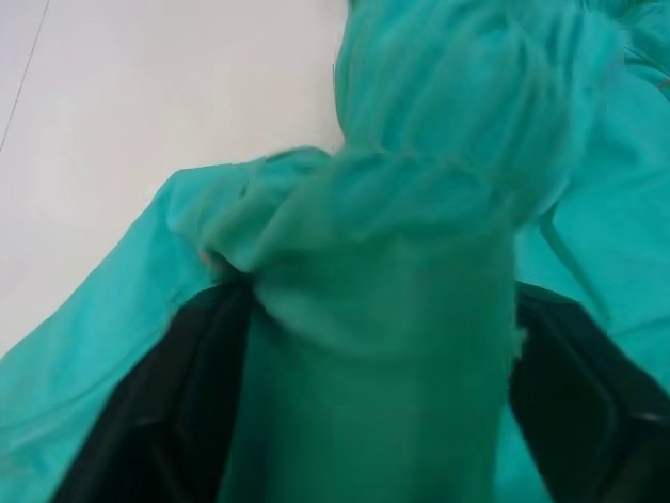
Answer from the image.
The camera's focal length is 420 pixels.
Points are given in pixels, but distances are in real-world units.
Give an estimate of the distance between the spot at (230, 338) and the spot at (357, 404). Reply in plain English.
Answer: The actual distance between the spot at (230, 338) and the spot at (357, 404) is close to 0.028 m.
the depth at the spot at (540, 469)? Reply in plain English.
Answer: The picture puts the spot at (540, 469) at a depth of 0.074 m.
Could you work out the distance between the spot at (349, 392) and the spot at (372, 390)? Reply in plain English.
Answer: From the spot at (349, 392) to the spot at (372, 390) it is 0.005 m.
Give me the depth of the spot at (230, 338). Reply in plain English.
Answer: From the lens, the spot at (230, 338) is about 0.082 m away.
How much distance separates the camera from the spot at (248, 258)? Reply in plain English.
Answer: The spot at (248, 258) lies at roughly 0.091 m from the camera.
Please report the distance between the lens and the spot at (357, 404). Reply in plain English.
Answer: The range from the camera to the spot at (357, 404) is 0.084 m.
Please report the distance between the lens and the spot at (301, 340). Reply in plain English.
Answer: The distance from the camera to the spot at (301, 340) is 0.090 m.
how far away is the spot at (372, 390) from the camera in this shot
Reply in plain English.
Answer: The spot at (372, 390) sits 0.084 m from the camera.
